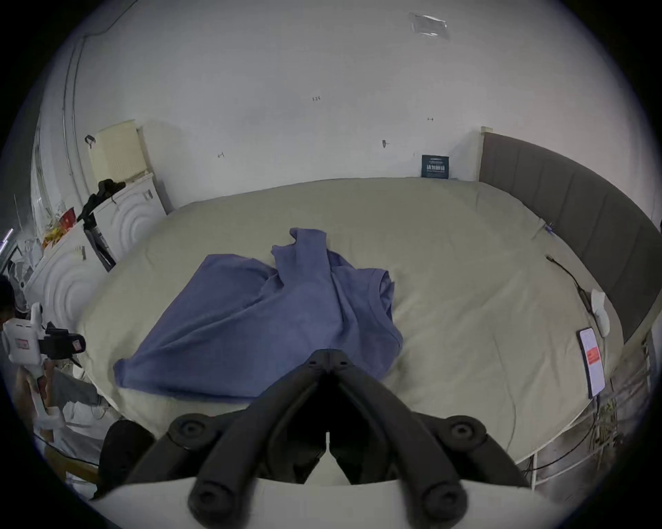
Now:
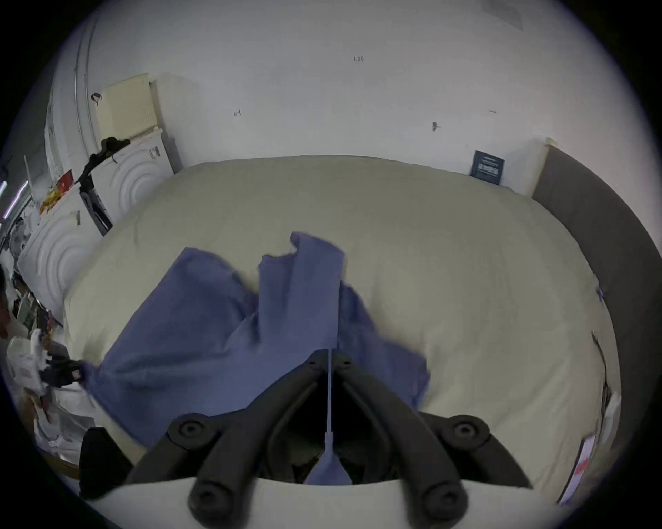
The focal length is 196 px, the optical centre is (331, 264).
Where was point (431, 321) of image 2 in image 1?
[391, 262]
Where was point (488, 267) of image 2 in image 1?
[431, 229]
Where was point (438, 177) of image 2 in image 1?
[392, 183]
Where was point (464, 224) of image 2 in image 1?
[411, 208]
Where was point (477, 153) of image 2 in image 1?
[423, 157]
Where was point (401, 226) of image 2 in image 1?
[363, 217]
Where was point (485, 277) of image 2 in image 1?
[429, 234]
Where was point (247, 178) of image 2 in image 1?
[240, 208]
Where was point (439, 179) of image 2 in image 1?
[392, 184]
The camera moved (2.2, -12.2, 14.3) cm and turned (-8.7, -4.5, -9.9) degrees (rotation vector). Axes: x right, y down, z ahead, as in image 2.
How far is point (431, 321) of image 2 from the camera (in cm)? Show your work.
In image 1: (391, 262)
Lens distortion: too large to triangulate
Estimated depth ≈ 25.0 cm
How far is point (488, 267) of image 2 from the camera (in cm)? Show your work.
In image 1: (431, 229)
Lens distortion: too large to triangulate
Estimated depth ≈ 30.6 cm
